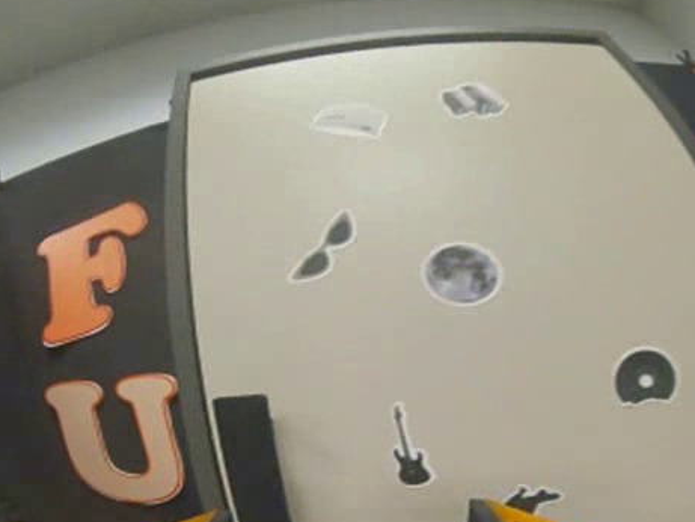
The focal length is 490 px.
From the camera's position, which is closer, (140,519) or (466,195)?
(466,195)

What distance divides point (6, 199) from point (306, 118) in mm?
1054

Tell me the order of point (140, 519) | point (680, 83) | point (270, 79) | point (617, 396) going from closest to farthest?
point (617, 396) → point (270, 79) → point (140, 519) → point (680, 83)

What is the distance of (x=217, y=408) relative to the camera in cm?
29.1

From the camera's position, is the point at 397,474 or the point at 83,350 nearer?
the point at 397,474

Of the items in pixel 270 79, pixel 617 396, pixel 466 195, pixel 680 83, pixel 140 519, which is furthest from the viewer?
pixel 680 83

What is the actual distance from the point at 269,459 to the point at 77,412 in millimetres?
709

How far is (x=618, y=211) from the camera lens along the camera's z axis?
0.323 meters

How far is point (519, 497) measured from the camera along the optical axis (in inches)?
10.29

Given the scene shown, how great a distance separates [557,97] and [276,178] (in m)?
0.246

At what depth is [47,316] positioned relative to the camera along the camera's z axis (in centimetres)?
86.1

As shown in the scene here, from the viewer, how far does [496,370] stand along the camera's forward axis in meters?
0.293

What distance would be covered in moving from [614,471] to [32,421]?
994 millimetres

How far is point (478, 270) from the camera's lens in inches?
12.58

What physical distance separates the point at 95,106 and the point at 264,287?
1.949 m

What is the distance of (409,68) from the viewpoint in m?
0.408

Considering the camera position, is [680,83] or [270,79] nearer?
[270,79]

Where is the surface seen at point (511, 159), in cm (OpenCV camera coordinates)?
(12.1, -9.1, 35.2)

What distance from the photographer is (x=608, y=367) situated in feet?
0.930

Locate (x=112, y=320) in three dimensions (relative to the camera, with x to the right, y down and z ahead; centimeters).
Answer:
(-42.8, 11.0, 82.3)

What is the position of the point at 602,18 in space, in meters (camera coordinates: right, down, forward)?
(1.311, -1.555, 2.067)

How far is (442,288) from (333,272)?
0.239ft

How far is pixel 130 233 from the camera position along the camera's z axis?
0.886 meters
